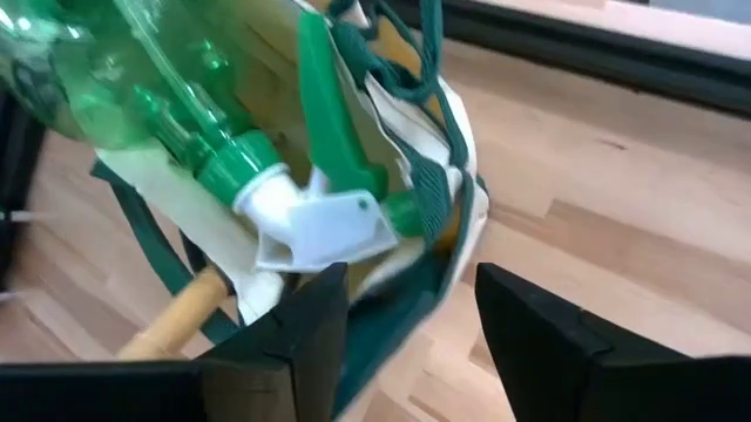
### Compute the distance between the fingertips and the trowel handle located at (157,344).
1: 252mm 2: 56mm 3: 118mm 4: 26mm
3: 118mm

